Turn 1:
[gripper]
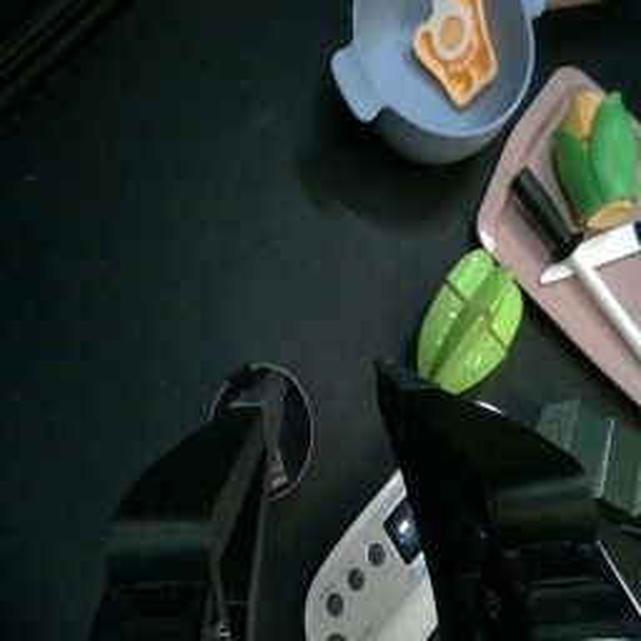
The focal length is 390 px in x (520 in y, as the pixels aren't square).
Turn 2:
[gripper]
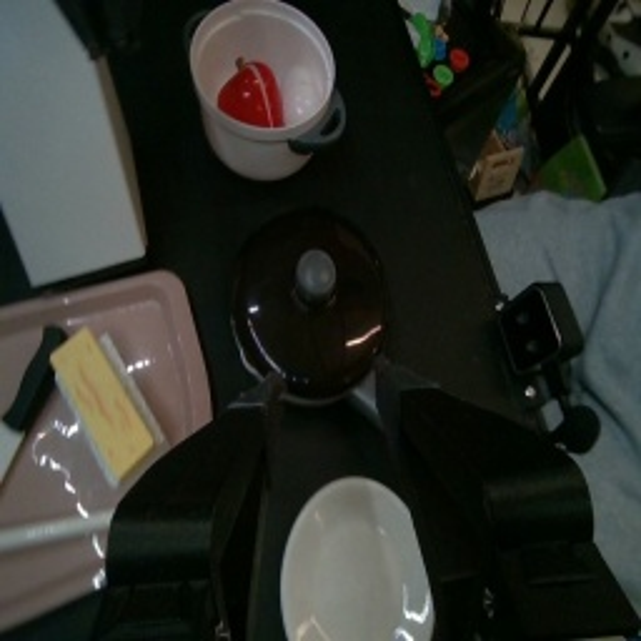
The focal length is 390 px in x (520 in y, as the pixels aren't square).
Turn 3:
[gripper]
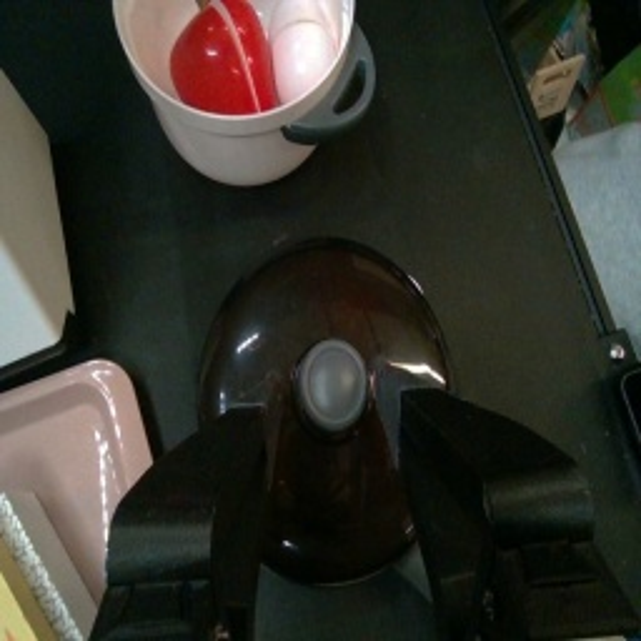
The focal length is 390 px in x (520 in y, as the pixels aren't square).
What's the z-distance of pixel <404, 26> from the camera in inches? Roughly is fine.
12in or so.

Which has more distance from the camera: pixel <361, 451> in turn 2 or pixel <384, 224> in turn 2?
Farther: pixel <384, 224> in turn 2

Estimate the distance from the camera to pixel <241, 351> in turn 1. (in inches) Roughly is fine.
That's 14in.

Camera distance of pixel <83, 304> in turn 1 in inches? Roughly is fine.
Roughly 14in from the viewpoint.

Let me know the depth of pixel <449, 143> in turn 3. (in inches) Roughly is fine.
Roughly 11in.

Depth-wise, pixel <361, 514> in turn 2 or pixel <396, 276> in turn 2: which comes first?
Pixel <361, 514> in turn 2 is closest.

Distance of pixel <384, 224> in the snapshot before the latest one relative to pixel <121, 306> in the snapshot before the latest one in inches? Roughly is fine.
Looks like 10in.

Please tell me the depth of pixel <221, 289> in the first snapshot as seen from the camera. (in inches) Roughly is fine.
It's about 14in away.

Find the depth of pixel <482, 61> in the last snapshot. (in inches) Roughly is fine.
Maybe 11in.

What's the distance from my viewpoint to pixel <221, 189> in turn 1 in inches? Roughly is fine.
15in or so.

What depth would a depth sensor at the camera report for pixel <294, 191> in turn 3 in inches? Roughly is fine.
It's 10in away.

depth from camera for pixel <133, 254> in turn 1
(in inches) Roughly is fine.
Maybe 14in.

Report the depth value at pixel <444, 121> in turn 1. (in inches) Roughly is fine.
Around 16in.

